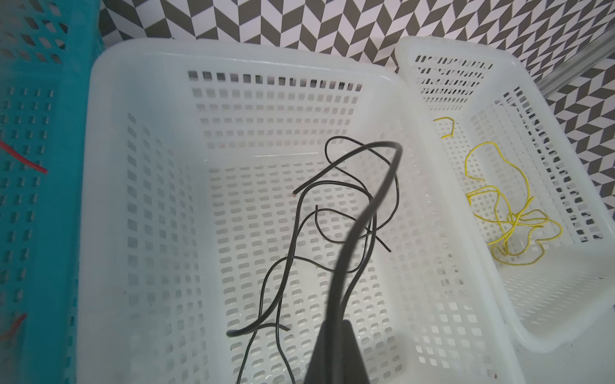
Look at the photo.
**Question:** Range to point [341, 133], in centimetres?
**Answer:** 30.7 cm.

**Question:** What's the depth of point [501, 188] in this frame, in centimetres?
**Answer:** Its depth is about 40.4 cm.

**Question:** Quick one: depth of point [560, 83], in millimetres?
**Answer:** 505 mm from the camera.

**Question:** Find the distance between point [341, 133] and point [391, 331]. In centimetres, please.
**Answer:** Around 25.0 cm, point to point.

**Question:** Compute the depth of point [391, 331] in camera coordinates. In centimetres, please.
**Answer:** Maybe 26.3 cm.

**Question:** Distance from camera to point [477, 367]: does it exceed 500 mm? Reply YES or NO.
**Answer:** NO

